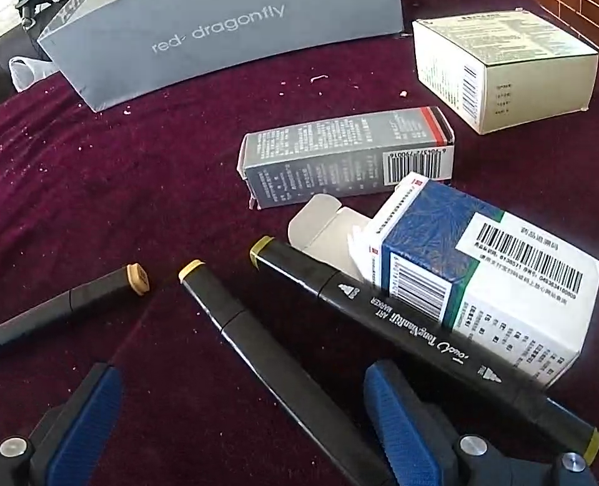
Q: If you measured straight from point column 71, row 441 to point column 223, row 321 with a ruler, what would you get?
A: As the crow flies, point column 71, row 441 to point column 223, row 321 is 7.1 centimetres.
Q: How distant is point column 361, row 356 from point column 143, row 110?
A: Point column 143, row 110 and point column 361, row 356 sit about 26.2 centimetres from each other.
Q: In this picture, how far from the camera is point column 361, row 356?
A: From the lens, point column 361, row 356 is about 12.7 centimetres away.
Q: What is the depth value of point column 223, row 321?
A: Point column 223, row 321 lies at roughly 13.1 centimetres from the camera.
Q: Check which of point column 143, row 110 and point column 71, row 441 is farther from the camera.
A: Out of point column 143, row 110 and point column 71, row 441, the one further from the camera is point column 143, row 110.
